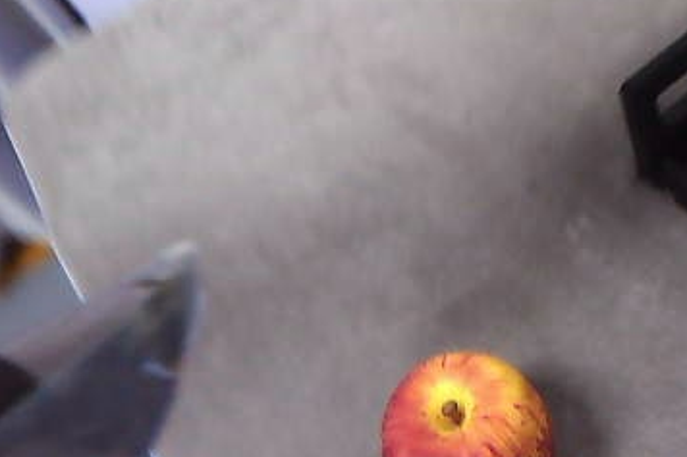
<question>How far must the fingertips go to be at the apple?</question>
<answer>24.4cm.</answer>
